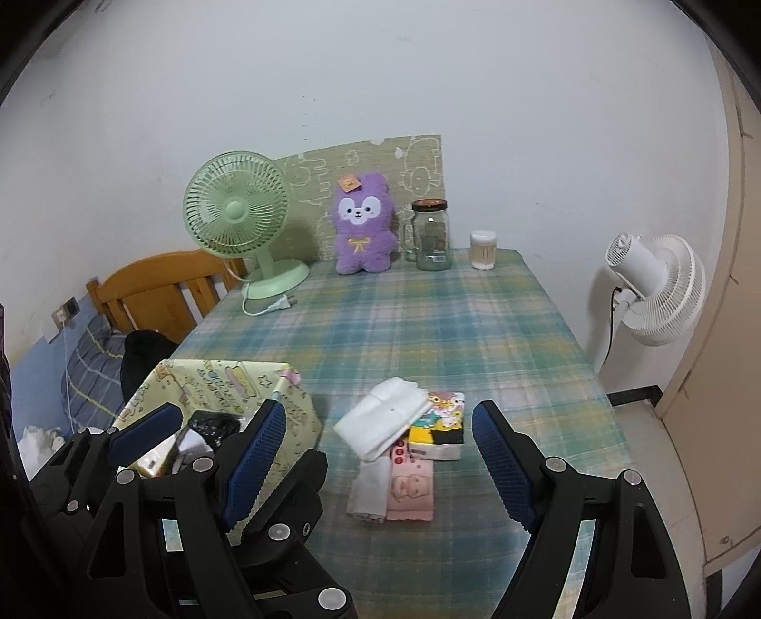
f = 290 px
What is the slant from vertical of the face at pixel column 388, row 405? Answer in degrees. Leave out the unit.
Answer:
70
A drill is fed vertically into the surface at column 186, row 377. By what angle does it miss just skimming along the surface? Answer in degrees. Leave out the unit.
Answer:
5
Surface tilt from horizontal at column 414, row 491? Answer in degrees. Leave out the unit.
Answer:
3
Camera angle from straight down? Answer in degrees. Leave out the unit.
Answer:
59
